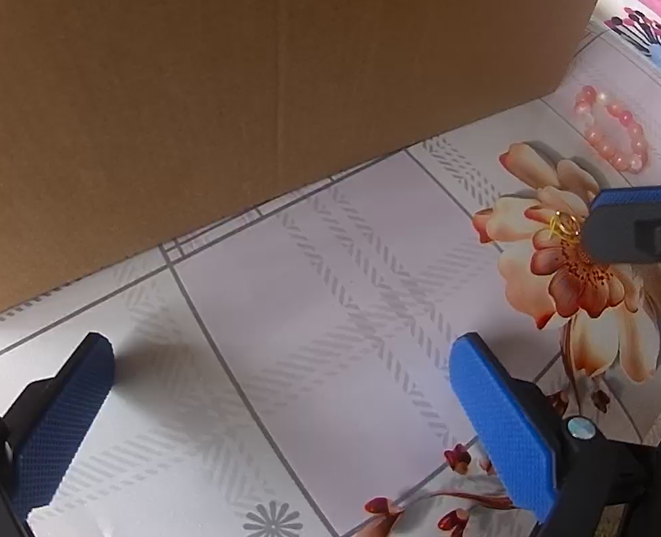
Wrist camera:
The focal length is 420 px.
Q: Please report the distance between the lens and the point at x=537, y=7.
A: The depth is 12 centimeters.
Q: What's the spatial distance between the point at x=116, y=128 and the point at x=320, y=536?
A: They're about 11 centimeters apart.
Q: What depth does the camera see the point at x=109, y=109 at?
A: 7 centimeters, roughly.
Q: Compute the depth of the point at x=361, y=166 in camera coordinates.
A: Its depth is about 15 centimeters.
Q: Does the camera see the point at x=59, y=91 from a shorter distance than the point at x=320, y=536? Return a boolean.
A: true
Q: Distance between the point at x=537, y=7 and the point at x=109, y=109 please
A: Close to 15 centimeters.
